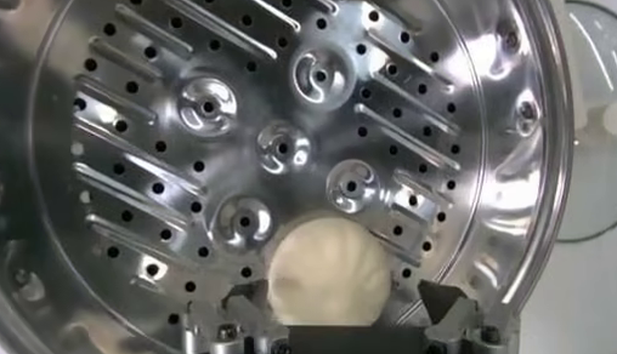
**Question:** Depth check: which is nearer the camera, the spot at pixel 611,38 or the perforated tray at 237,127?
**Answer:** It's the perforated tray at 237,127.

**Question:** Please tell me the depth of the spot at pixel 111,110 as seen from the camera.
**Answer:** About 24.3 centimetres.

**Question:** Range to the spot at pixel 282,161?
**Answer:** Its depth is about 25.7 centimetres.

**Question:** Depth to the spot at pixel 337,195, please.
**Answer:** 26.1 centimetres or so.

**Question:** What depth would a depth sensor at the camera report for the spot at pixel 107,89?
**Answer:** I'd estimate 24.8 centimetres.

**Question:** What's the distance from my viewpoint to the spot at pixel 564,333?
**Answer:** The camera is 47.4 centimetres from the spot at pixel 564,333.

**Question:** Find the distance between the spot at pixel 564,333 and the perforated tray at 237,127.
**Answer:** Straight line: 48.0 centimetres.

